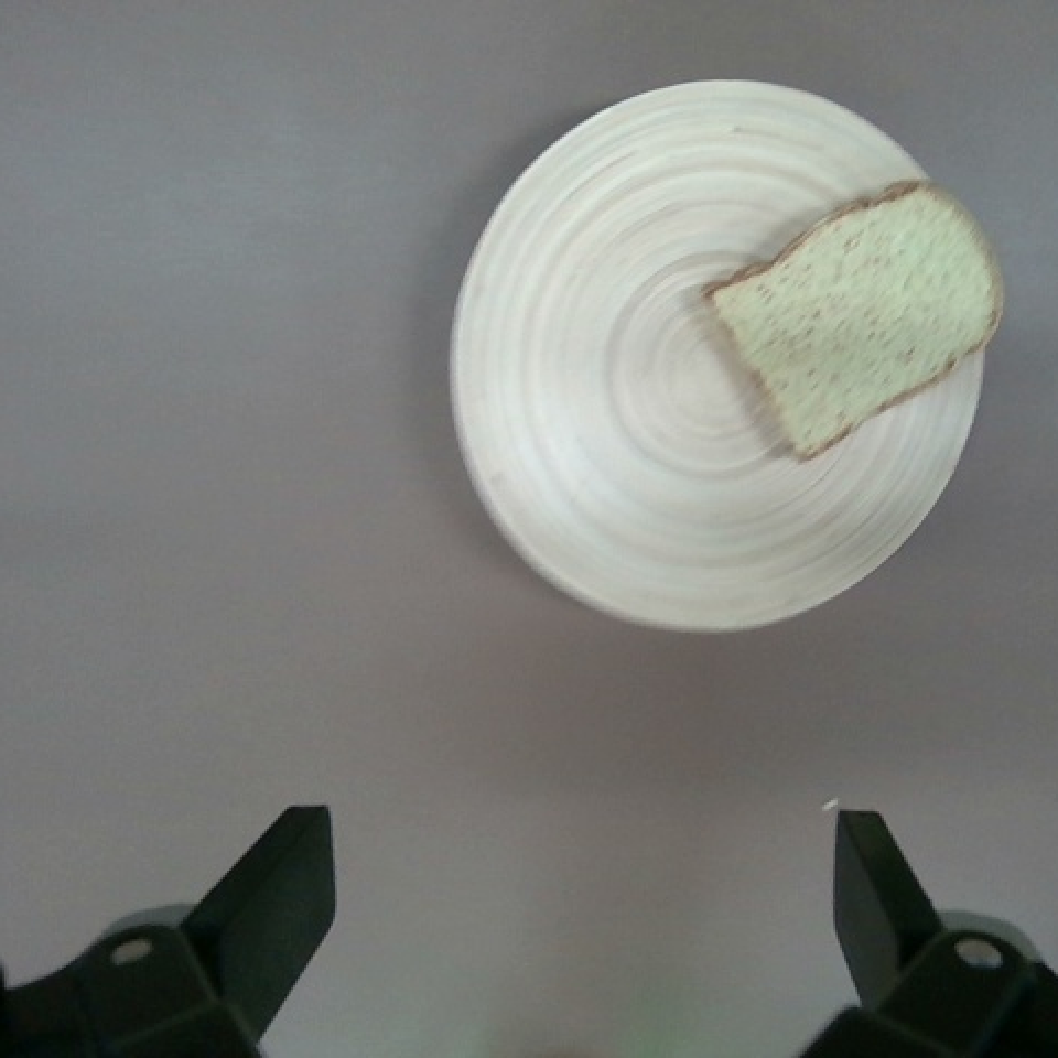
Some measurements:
If the robot picked up the bread at x=882, y=296, it would carry it to the plate at x=633, y=468 by moving it to the left in the frame.
Considering only the image's vertical axis, the way the bread at x=882, y=296 lies from the plate at x=633, y=468 is up.
